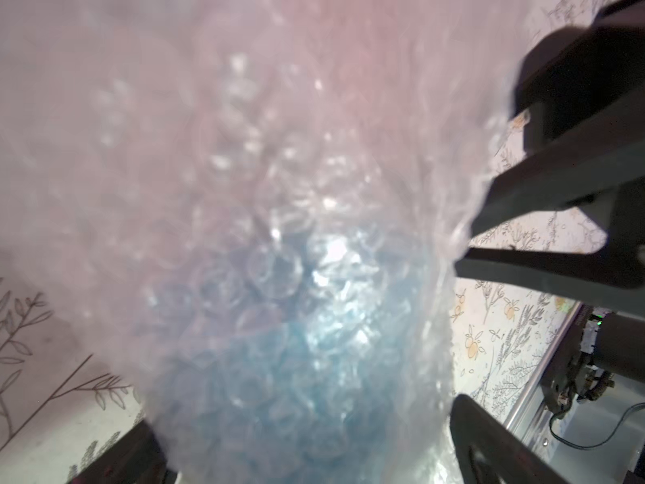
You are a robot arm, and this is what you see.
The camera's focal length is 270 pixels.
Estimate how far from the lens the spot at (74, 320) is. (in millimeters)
99 millimeters.
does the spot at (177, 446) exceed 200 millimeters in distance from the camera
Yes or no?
No.
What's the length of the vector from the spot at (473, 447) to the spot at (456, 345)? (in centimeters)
14.6 centimeters.
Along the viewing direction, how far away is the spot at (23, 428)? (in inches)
3.7 inches.
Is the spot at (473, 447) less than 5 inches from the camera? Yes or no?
Yes.
